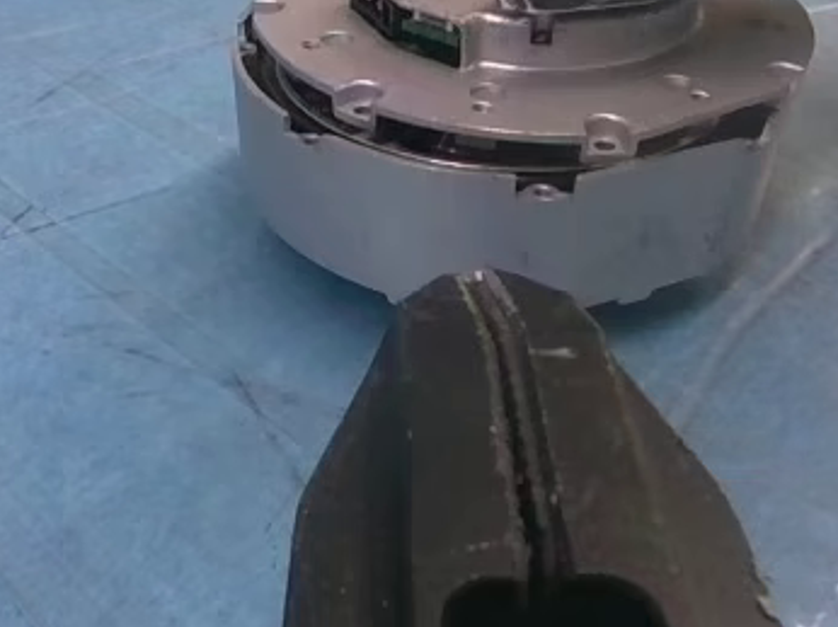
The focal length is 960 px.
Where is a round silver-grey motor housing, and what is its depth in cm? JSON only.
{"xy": [429, 131], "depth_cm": 13.1}
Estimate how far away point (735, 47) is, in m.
0.147
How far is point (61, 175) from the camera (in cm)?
19.1
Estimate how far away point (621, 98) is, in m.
0.135
